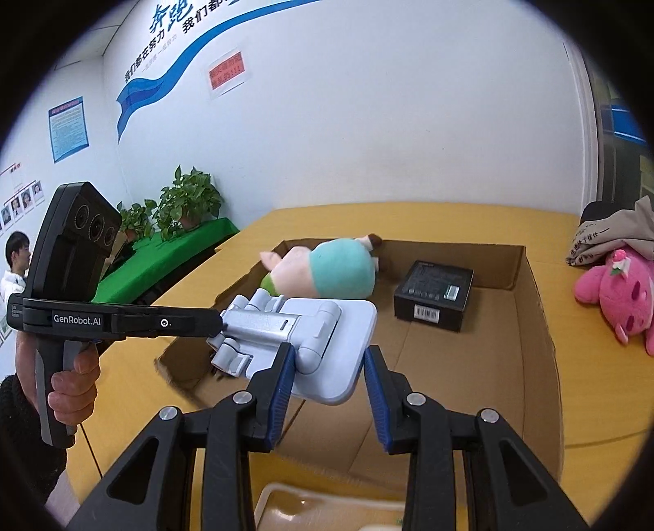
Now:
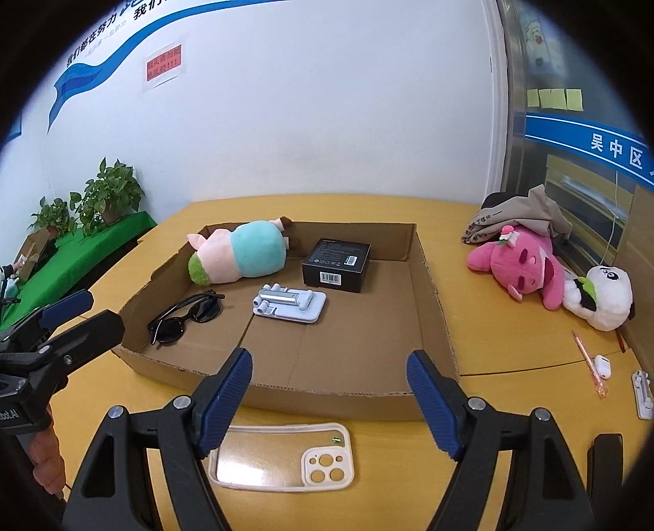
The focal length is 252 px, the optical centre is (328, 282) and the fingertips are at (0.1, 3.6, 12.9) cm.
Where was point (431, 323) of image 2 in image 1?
[538, 378]
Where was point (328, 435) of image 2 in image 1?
[392, 514]
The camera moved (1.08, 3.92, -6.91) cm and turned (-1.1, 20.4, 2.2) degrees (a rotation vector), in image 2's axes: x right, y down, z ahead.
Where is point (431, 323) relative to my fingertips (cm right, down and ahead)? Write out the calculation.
In image 1: (538, 378)
Lens distortion: too large to triangulate
Estimated depth ≈ 29.4 cm
Right of the camera ≈ 12.9 cm
Down from the camera ≈ 5.2 cm
Offset = (right, down, depth) - fingertips = (12.9, 5.2, 29.4) - (0.1, 3.6, 12.9) = (12.8, 1.6, 16.5) cm
Is that point where the fingertips would close? no
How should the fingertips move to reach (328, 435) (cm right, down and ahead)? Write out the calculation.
In image 1: (392, 514)
Lens distortion: too large to triangulate
Estimated depth ≈ 23.2 cm
Right of the camera ≈ -0.1 cm
Down from the camera ≈ 16.2 cm
Offset = (right, down, depth) - fingertips = (-0.1, 16.2, 23.2) - (0.1, 3.6, 12.9) = (-0.2, 12.6, 10.3) cm
Is that point where the fingertips would close? no
